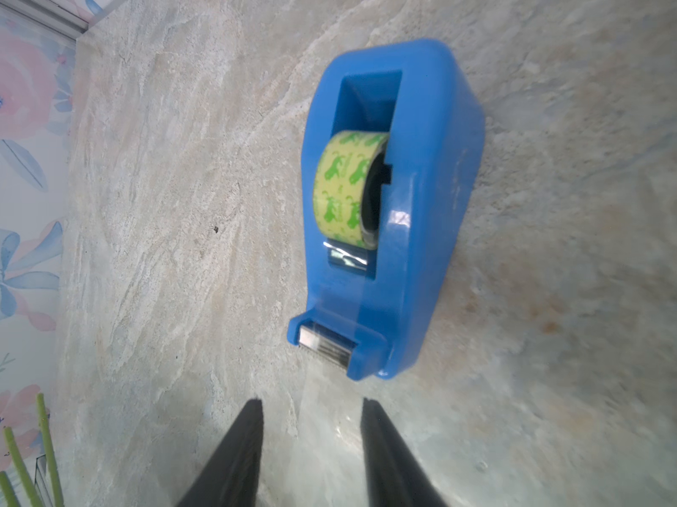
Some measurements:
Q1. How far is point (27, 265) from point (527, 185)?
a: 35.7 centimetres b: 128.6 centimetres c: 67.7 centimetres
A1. c

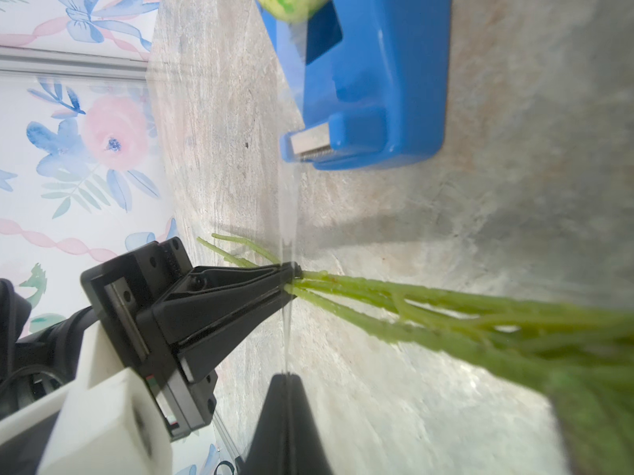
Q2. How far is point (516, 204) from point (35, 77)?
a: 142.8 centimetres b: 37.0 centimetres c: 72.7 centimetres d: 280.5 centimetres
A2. c

